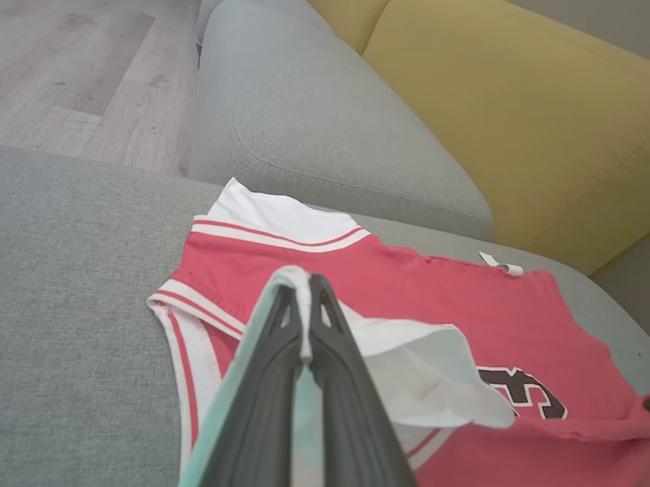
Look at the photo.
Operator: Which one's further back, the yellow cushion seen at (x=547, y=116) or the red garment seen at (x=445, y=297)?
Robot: the yellow cushion
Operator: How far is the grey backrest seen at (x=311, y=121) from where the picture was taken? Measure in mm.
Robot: 551 mm
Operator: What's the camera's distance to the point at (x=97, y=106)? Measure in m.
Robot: 0.948 m
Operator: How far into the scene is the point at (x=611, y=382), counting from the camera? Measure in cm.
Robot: 30.7 cm
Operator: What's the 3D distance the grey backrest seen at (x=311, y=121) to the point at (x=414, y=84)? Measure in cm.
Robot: 67.8 cm
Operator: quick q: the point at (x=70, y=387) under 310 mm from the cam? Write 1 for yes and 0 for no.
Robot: 1
